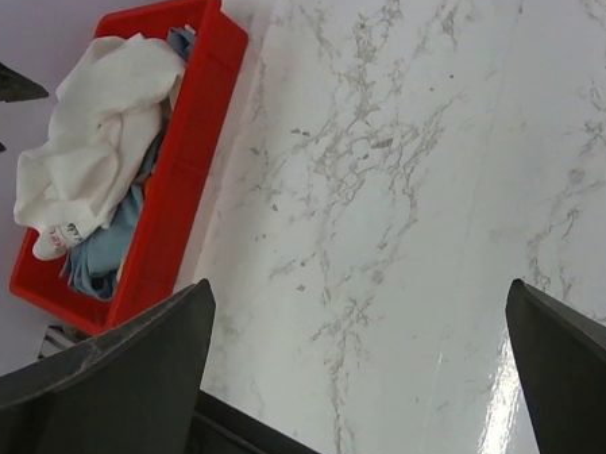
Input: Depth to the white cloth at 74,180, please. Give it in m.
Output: 0.595 metres
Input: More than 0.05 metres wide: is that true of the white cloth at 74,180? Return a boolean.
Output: True
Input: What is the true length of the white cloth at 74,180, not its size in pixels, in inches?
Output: 11.0 inches
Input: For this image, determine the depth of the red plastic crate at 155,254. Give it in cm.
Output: 62.1 centimetres
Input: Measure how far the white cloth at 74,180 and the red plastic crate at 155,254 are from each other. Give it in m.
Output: 0.122 metres
